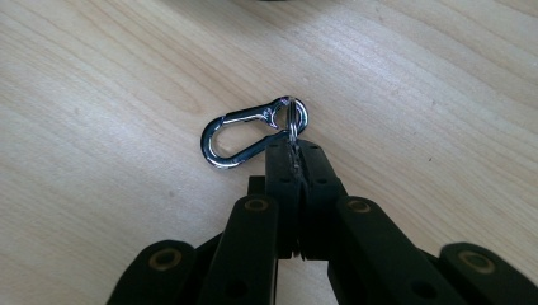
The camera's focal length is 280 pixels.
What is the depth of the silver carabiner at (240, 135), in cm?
12.6
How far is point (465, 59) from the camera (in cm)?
12.8
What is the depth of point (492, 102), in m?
0.131
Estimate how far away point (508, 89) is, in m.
0.131
